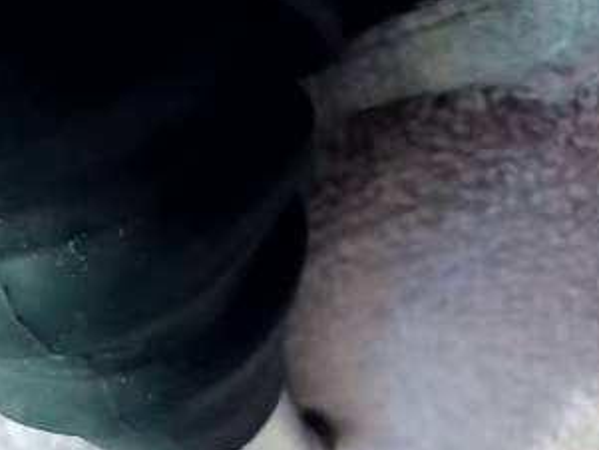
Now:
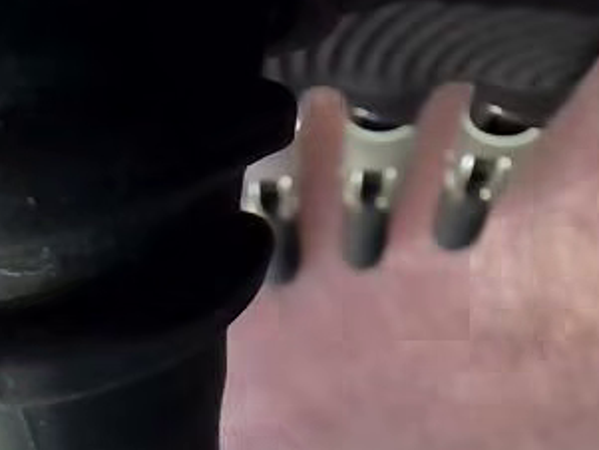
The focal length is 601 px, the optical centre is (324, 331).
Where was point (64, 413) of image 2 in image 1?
on the gripper
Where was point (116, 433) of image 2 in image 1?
on the gripper
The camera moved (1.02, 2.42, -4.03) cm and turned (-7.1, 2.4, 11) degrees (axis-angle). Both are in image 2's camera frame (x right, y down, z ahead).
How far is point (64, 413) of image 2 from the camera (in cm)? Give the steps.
In image 1: it moves with the camera, so can't triangulate
Depth ≈ 5.9 cm
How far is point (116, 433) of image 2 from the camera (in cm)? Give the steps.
In image 1: it moves with the camera, so can't triangulate
Depth ≈ 6.2 cm
